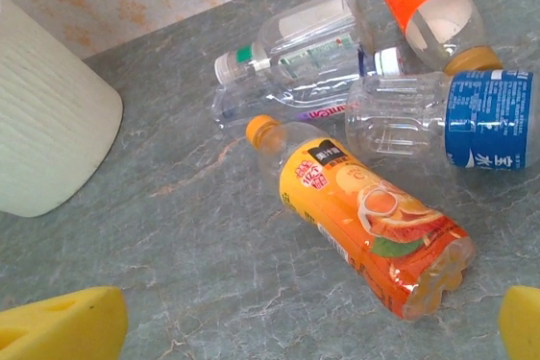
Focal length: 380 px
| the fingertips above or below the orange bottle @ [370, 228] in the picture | Below. |
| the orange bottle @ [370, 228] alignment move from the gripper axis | Right 3.4 cm, then down 5.7 cm. |
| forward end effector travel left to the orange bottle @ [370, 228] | 11.1 cm. |
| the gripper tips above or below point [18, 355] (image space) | Above. |
